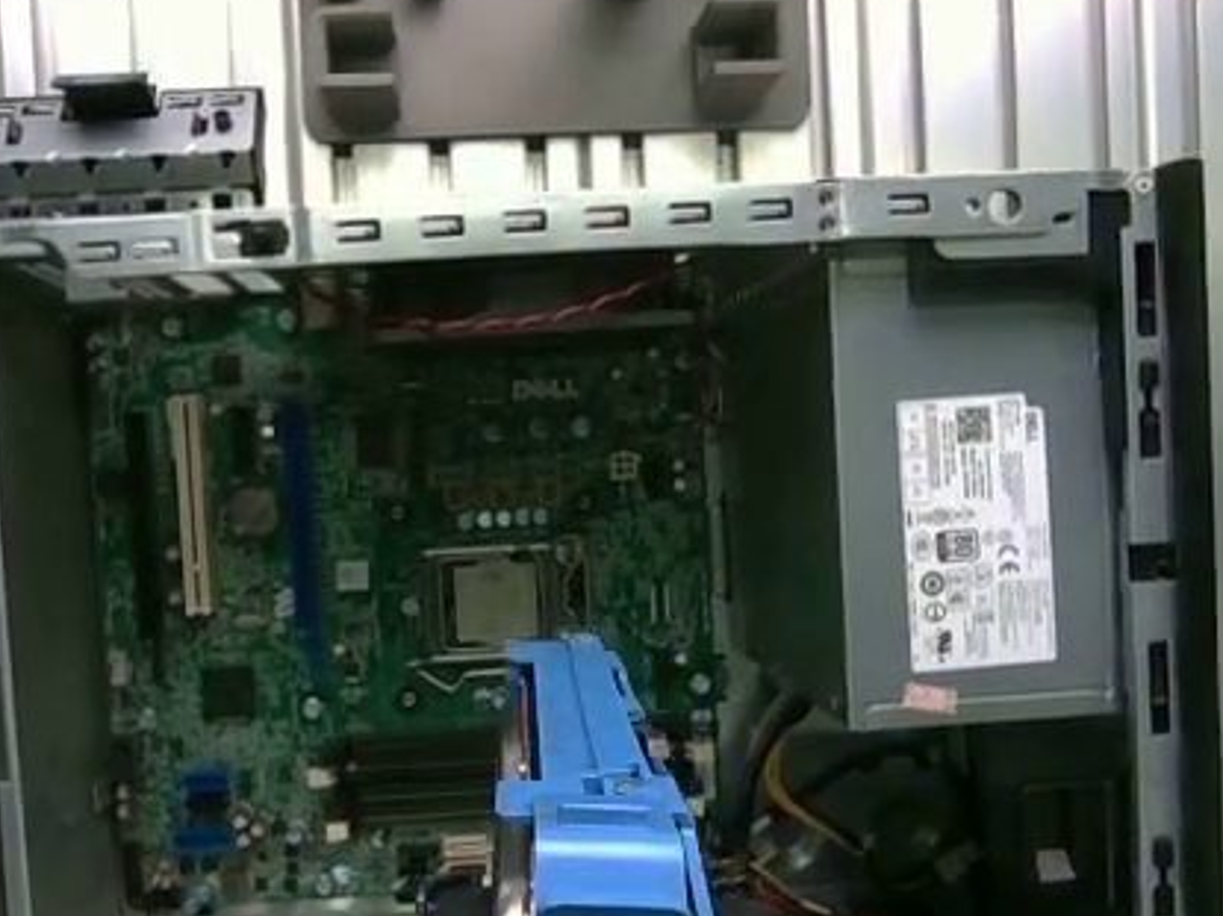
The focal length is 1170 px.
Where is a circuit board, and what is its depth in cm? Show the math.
Position in the image: (343, 511)
Endpoints: (106, 611), (712, 577)
Size in the image = sqrt((712 - 106)^2 + (611 - 577)^2) = 607 px
Real size: about 24.3 cm
Depth = focal length * real size / size in the image = 1170 * 24.3 / 607 = 46.8 cm
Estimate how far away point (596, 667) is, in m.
0.236
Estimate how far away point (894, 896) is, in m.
0.471
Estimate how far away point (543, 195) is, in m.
0.308
